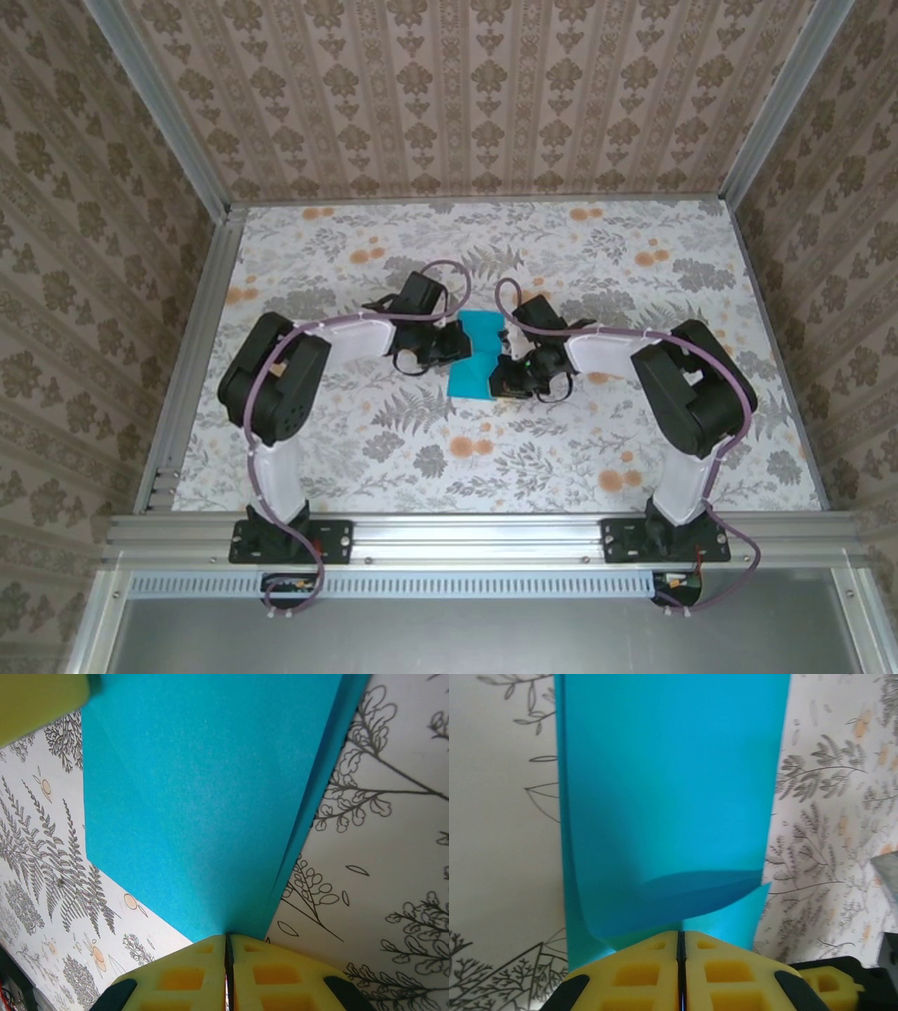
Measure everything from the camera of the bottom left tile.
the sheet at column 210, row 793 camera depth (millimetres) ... 77
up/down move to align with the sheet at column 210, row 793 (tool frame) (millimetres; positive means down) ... -52
